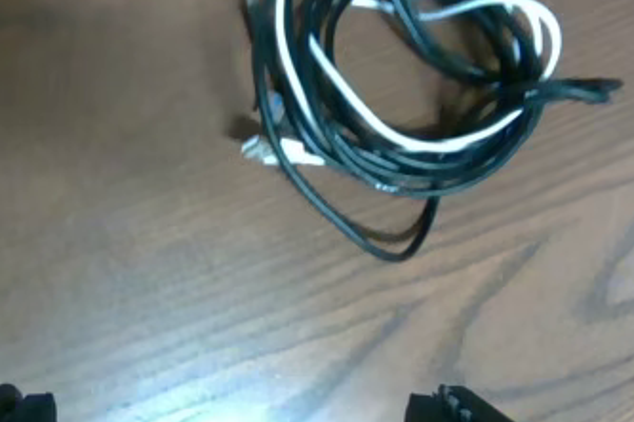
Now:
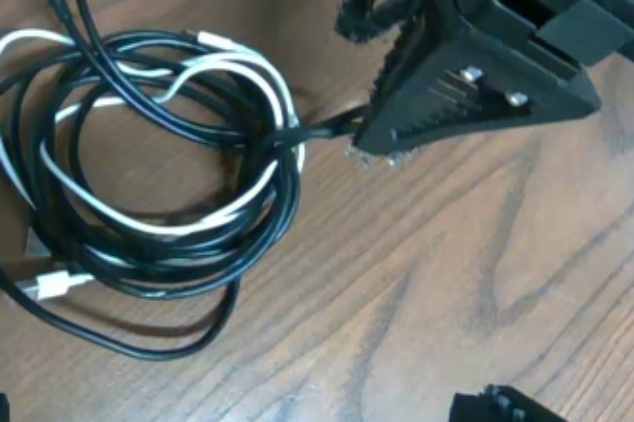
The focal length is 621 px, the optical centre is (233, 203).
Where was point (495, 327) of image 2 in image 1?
[598, 318]
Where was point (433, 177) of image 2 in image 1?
[589, 162]
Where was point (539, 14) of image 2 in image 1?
out of view
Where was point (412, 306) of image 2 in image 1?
[533, 272]
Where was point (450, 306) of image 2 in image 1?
[565, 284]
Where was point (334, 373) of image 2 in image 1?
[447, 305]
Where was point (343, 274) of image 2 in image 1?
[484, 220]
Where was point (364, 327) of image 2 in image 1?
[486, 275]
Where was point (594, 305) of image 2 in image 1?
out of view
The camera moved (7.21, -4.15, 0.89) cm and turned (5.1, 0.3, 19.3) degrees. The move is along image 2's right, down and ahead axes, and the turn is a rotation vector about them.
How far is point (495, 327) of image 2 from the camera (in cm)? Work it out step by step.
Match in image 1: (598, 318)
Lens distortion: small
Corrected for the turn = (598, 318) rotated by (-5.1, -0.3, -19.3) degrees = (625, 246)
Parallax in x = 625 − 495 = 130 px
Pixels from centre = 625 − 233 = 392 px
Depth = (focal length × move right − pixels from centre × move ahead) / parallax = (621 × 7.21 − 392 × 0.89) / 130 = (4477.41 − 348.88) / 130 = 4128.53 / 130 = 31.8 cm
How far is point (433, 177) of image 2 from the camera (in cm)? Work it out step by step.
Match in image 1: (589, 162)
Lens distortion: small
Corrected for the turn = (589, 162) rotated by (-5.1, -0.3, -19.3) degrees = (557, 103)
Parallax in x = 557 − 433 = 124 px
Pixels from centre = 557 − 233 = 324 px
Depth = (focal length × move right − pixels from centre × move ahead) / parallax = (621 × 7.21 − 324 × 0.89) / 124 = (4477.41 − 288.36) / 124 = 4189.05 / 124 = 33.8 cm
